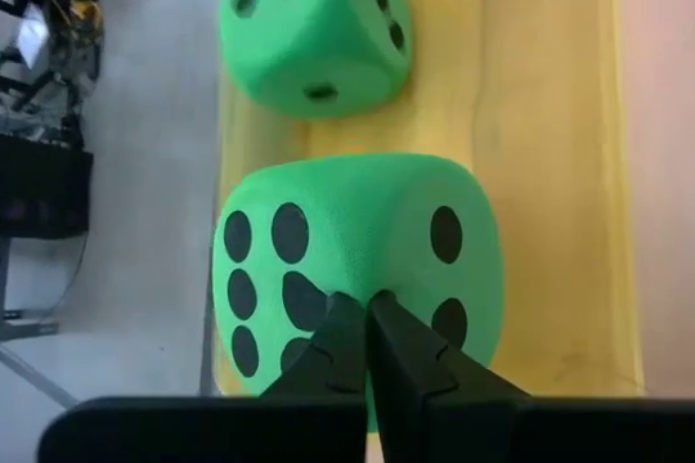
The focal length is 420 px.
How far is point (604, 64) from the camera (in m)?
0.180
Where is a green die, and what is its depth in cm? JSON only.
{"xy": [355, 263], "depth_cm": 10.1}
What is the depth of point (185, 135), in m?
1.830
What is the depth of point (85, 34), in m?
2.384
